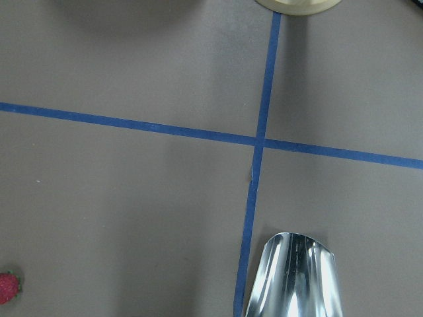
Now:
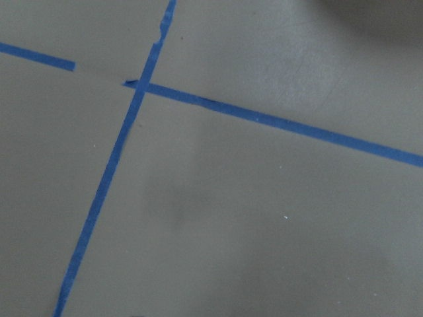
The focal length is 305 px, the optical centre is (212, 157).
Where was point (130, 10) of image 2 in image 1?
out of view
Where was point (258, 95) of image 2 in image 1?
[14, 91]
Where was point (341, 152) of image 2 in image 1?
[77, 126]
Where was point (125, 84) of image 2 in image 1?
out of view
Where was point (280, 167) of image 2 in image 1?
[33, 144]
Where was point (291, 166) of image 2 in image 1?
[41, 142]
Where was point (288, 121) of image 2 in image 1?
[37, 108]
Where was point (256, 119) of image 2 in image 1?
[14, 110]
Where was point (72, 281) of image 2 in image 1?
out of view
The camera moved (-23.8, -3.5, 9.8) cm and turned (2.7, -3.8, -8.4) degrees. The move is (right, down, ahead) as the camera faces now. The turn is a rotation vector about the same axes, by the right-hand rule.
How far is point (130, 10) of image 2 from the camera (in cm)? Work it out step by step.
In image 1: out of view, so can't triangulate
Estimated depth ≈ 30.4 cm
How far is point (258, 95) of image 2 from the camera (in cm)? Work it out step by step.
In image 1: (14, 91)
Lens distortion: small
Corrected for the turn = (14, 91) rotated by (-2.7, 3.8, 8.4) degrees = (53, 83)
Shift in x = 53 - 258 = -205 px
Pixels from centre = 53 - 212 = -159 px
Depth = (focal length * move right - pixels from centre * move ahead) / shift = (305 * (-23.8) - (-159) * 9.8) / (-205) = (-7259 - (-1558.2)) / (-205) = -5700.8 / (-205) = 27.8 cm
